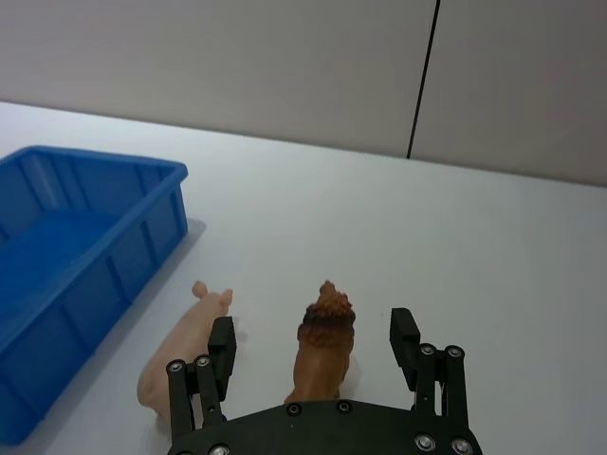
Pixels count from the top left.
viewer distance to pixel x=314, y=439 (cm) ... 10.1
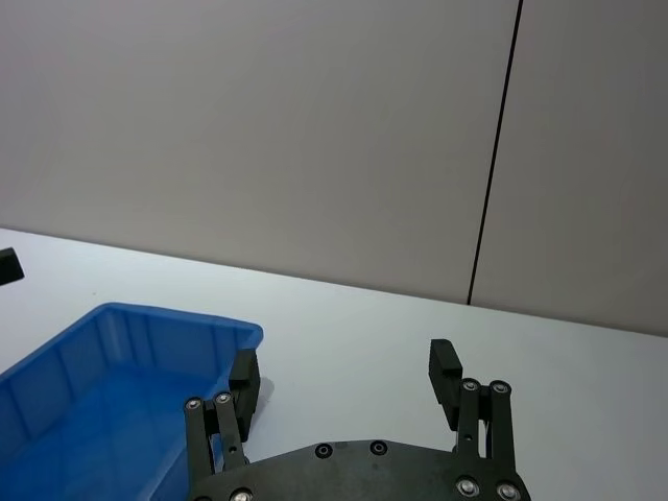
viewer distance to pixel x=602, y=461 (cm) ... 34.1
